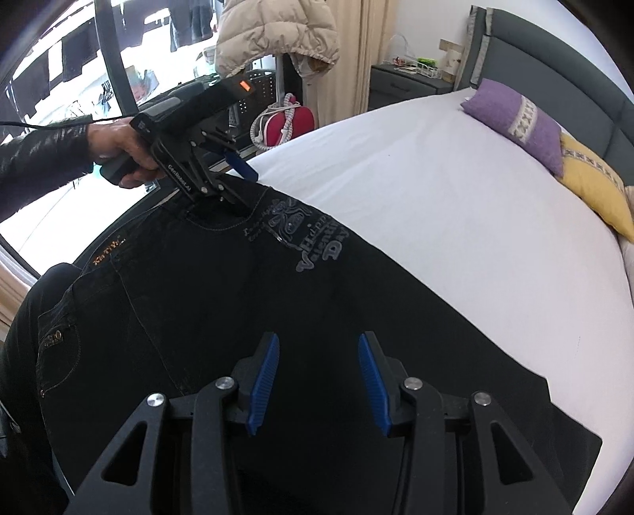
What is the depth separation between the point at <419, 397> and the point at <343, 361>, the farther of the two (cm)? No need to be exact. Digits only.
12
What is the depth separation between the point at <182, 212> and the point at <343, 78>, the farther of the two (cm)? No need to be exact. Digits only.
86
What is the depth separation between the point at <126, 181> and the point at <256, 166>, the farther of the two (cm)? No need to be exact. Digits only.
15
Work out how far the point at <283, 256> is from the camera's viewpoint. (Unit: cm) No need to be exact. Digits only.
24
Estimate the distance that separates the point at <419, 397> and the point at <343, 78>. (Unit: cm) No need to be exact. Digits only.
162
Could you work out the distance between the point at <182, 212> and the point at <283, 256> (cm)? No need to be exact. Digits only.
15
